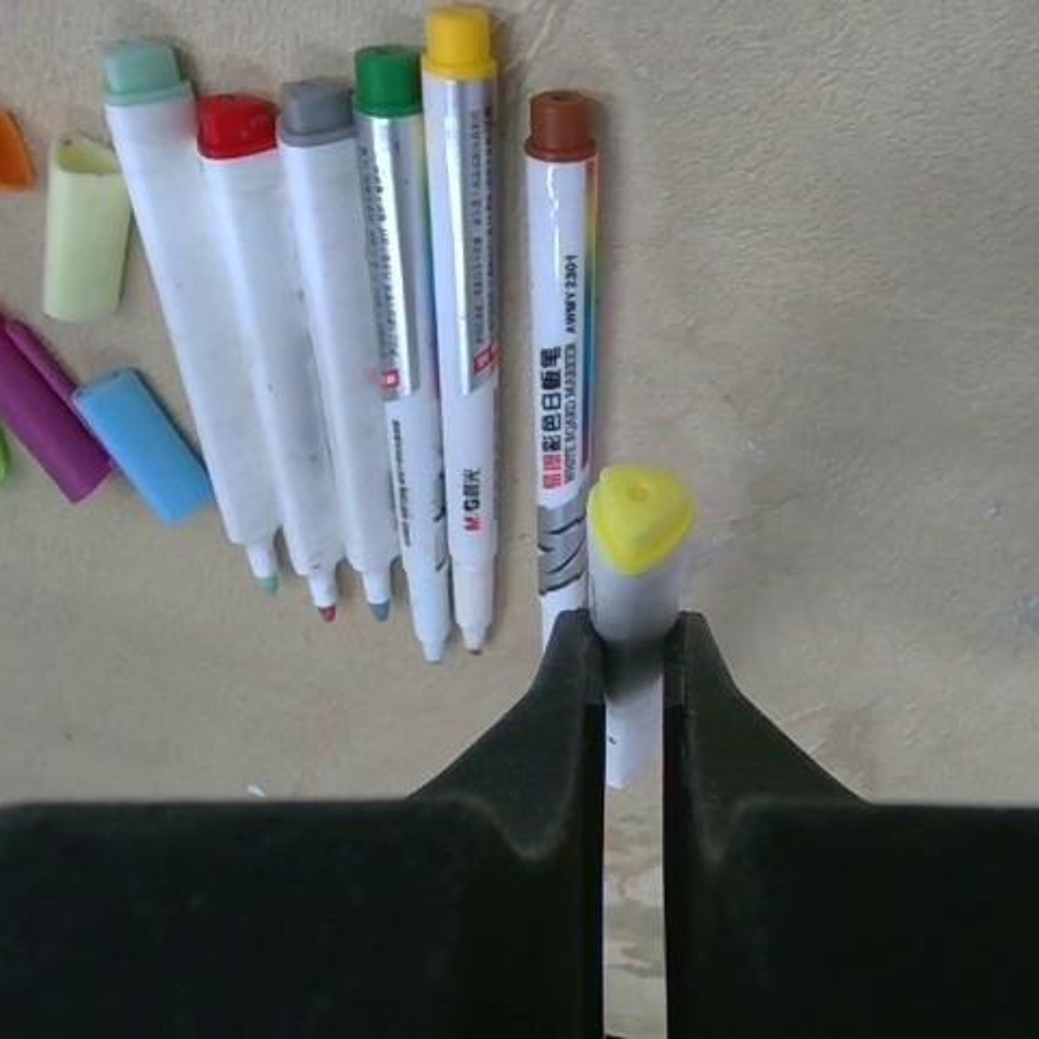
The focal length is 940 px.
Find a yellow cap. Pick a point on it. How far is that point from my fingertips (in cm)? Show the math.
Where the fingertips would meet: at (637, 632), depth ~ 15.0 cm
Yellow cap: at (639, 507), depth ~ 11.8 cm
Ahead = object depth - fingertip depth = 11.8 - 15.0 = -3.2 cm
Right of the fingertips ~ 0.1 cm
Down from the fingertips ~ -1.9 cm
Distance = sqrt(ahead**2 + right**2 + down**2) = sqrt((-3.2)**2 + 0.1**2 + (-1.9)**2) = 3.7 cm
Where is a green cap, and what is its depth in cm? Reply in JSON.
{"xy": [384, 63], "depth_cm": 13.1}
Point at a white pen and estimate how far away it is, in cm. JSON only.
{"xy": [148, 87], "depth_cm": 13.8}
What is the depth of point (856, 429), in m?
0.17
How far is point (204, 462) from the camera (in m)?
0.19
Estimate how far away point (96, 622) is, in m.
0.23
